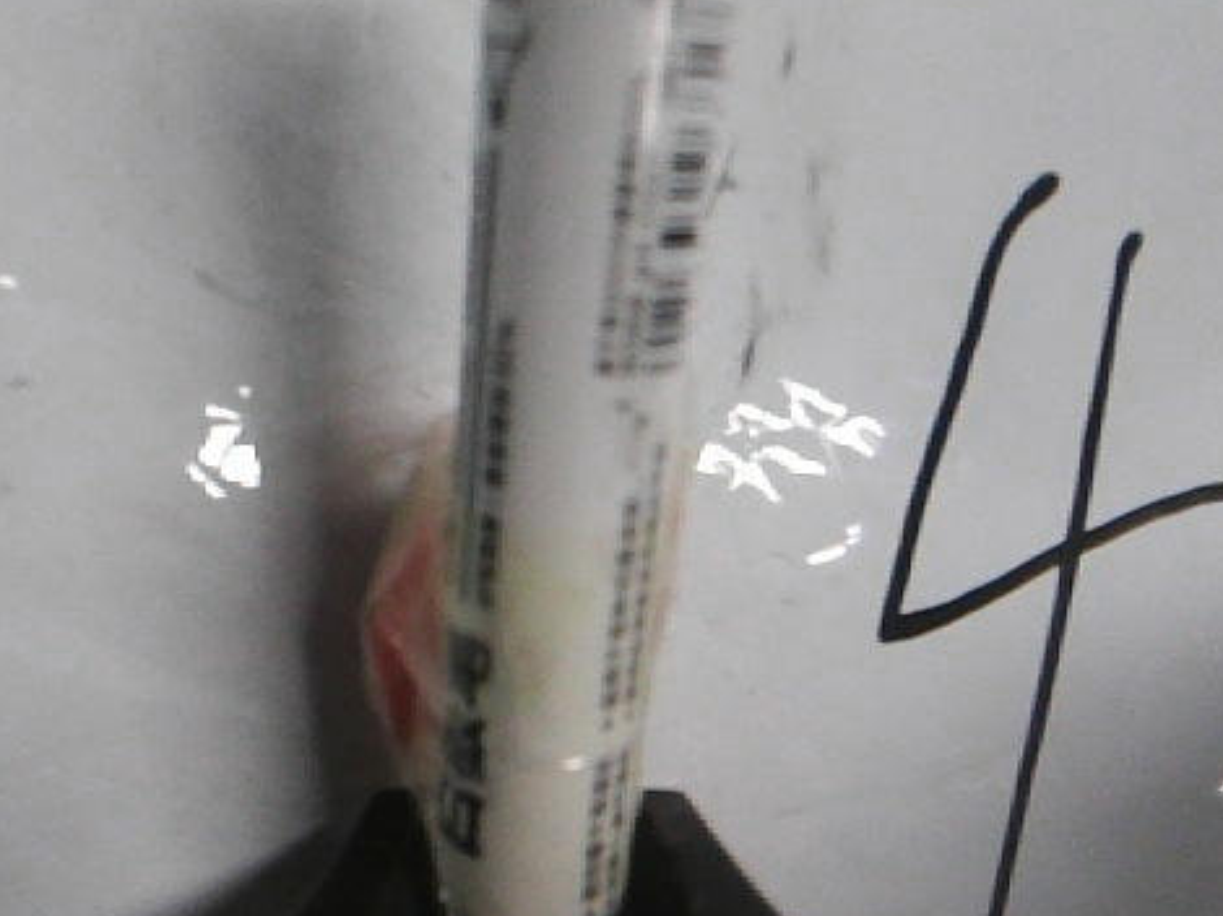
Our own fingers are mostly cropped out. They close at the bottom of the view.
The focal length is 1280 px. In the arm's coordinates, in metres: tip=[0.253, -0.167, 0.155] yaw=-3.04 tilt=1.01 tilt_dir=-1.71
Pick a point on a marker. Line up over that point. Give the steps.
Marker: at (602, 141)
Where the gripper would land: (527, 882)
Error right in the image ≈ -0.021 m, after correcting for the viewing angle (in raw pixels, the point is right of the landing spot)
Error up in the image ≈ 0.022 m
Image right, in the arm's axes = (cos(yaw), sin(yaw)) = (cos(-3.04), sin(-3.04)) = (-0.995, -0.101)
Image up, in the arm's axes = (-sin(yaw), cos(yaw)) = (0.101, -0.995)
Move = error right × image right + error up × image up = -0.021 × (-0.995, -0.101) + 0.022 × (0.101, -0.995) = (0.023, -0.020) m
Target = tip + move = (0.253, -0.167) + (0.023, -0.020) = (0.276, -0.187) m
Length of the move = √(0.023² + (-0.020)²) = 0.030 m
Lined up already (within 0.02 m)? 0.030 ≥ 0.02, so no
